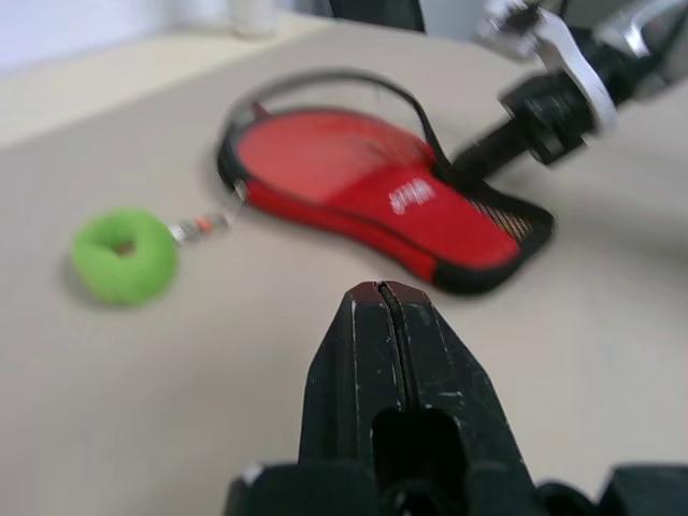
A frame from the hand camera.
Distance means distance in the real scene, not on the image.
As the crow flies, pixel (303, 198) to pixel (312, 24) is 63.9 cm.
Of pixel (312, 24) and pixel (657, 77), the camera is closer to pixel (657, 77).
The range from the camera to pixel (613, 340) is 22.6 cm.
